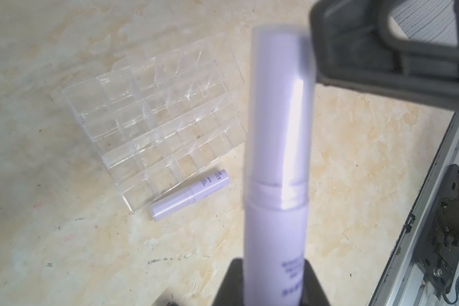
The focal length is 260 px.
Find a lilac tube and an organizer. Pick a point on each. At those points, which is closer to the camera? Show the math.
Lilac tube: pixel (274, 299), depth ≈ 5.8 cm
Organizer: pixel (155, 112), depth ≈ 27.0 cm
Depths: 5.8 < 27.0
Closer: lilac tube
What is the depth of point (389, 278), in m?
0.337
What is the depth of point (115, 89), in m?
0.260
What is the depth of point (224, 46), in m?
0.331
